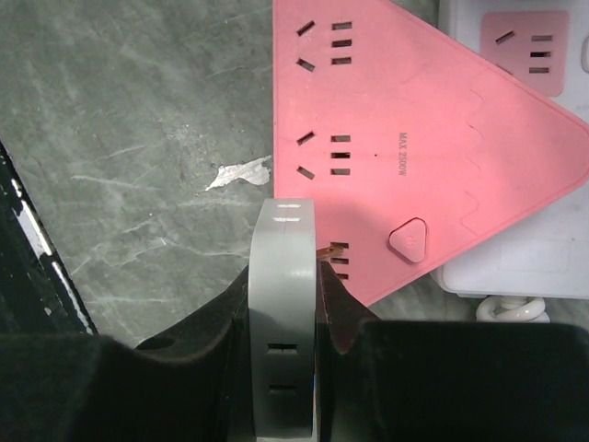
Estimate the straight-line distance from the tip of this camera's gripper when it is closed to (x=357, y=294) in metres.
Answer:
0.03

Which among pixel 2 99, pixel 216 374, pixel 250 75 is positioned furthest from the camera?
pixel 2 99

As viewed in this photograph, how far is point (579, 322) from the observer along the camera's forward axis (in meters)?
0.20

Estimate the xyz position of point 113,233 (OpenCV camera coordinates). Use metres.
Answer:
(-0.103, 0.007, 0.231)

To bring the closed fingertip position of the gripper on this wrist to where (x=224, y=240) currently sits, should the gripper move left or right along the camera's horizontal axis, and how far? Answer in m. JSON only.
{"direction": "left", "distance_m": 0.038}

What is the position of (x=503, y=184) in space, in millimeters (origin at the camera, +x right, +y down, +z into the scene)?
(74, -13, 137)

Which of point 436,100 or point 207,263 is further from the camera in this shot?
point 207,263

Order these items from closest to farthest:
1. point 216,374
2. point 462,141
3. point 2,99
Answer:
1. point 216,374
2. point 462,141
3. point 2,99

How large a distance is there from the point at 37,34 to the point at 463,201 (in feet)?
0.78

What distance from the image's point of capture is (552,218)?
0.16 meters

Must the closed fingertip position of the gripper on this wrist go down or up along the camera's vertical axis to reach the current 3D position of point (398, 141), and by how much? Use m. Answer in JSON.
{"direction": "up", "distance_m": 0.047}

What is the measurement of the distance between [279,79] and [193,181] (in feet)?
0.29

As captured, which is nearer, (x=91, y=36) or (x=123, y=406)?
(x=123, y=406)

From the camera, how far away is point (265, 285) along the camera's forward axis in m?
0.10

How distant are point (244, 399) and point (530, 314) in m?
0.15

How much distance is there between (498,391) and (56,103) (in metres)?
0.26

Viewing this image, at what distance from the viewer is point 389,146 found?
14.6 cm

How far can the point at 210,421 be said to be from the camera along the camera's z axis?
0.07 metres

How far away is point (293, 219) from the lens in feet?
0.37

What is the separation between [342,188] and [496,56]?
8.5 cm

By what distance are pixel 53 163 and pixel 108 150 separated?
1.37 inches

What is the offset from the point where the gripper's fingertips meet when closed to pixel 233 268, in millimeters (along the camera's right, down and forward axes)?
(-33, 8, 73)

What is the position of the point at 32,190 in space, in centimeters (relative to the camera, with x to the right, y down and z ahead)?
(-15.2, -1.8, 23.5)

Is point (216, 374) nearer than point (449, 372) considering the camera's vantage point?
No

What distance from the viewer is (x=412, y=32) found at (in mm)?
139

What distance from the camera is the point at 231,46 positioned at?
0.679 feet

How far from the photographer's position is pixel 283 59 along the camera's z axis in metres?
0.15
